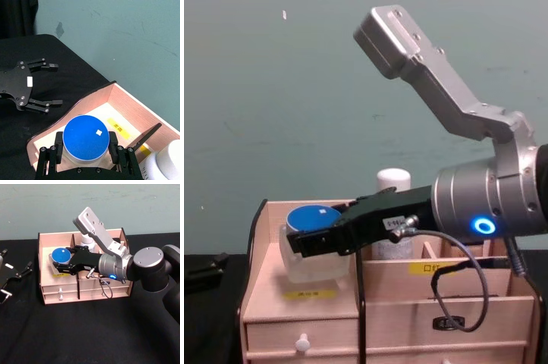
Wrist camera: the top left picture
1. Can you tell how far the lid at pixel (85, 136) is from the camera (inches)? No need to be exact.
About 6 in
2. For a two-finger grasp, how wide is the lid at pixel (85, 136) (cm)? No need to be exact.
About 5 cm
